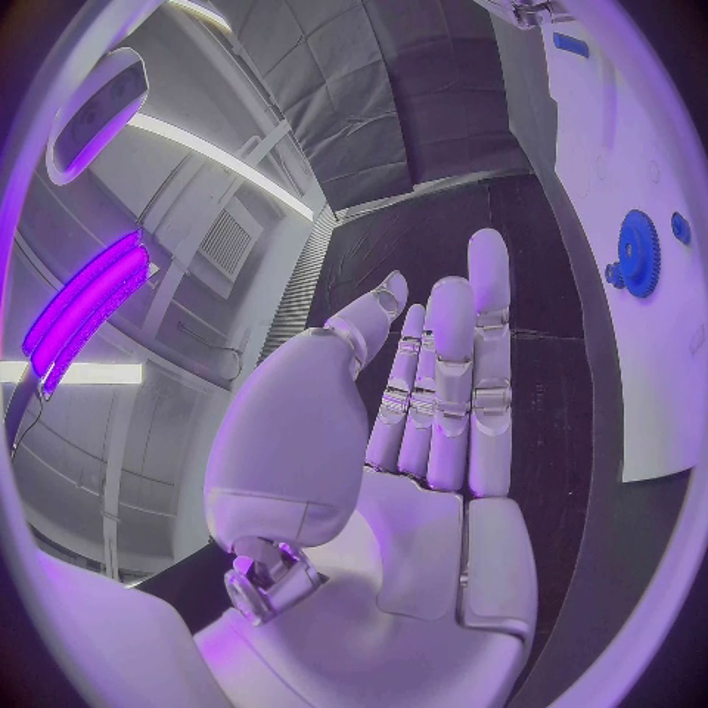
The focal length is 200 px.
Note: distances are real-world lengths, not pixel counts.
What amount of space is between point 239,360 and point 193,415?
632mm

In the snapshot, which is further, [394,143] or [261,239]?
[261,239]

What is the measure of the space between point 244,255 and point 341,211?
40.84 inches

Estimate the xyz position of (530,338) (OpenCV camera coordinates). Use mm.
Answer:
(638, -50, 575)

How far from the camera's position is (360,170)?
3.538ft

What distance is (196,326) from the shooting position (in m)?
1.442

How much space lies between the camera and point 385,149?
0.934 metres

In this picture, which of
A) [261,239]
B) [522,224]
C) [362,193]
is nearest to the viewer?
[522,224]

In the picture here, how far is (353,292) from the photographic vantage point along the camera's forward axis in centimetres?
104.2

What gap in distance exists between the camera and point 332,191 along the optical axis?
1247 mm

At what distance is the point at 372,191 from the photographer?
118.4 centimetres

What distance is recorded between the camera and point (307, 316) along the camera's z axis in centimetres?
117.8

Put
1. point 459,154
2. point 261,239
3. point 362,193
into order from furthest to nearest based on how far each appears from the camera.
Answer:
1. point 261,239
2. point 362,193
3. point 459,154

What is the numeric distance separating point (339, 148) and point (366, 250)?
56.9cm

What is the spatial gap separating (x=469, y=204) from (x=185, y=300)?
2179mm

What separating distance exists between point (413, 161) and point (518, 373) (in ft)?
3.604

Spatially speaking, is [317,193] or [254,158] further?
[317,193]

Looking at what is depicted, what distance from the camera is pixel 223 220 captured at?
1.465 m

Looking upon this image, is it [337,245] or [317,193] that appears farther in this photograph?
[317,193]

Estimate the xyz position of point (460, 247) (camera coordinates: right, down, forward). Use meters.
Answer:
(0.474, -0.399, 0.796)

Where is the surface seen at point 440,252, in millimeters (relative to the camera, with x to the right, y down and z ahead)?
(387, -385, 844)

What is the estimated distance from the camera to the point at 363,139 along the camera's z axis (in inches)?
35.96

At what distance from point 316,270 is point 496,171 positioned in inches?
50.26
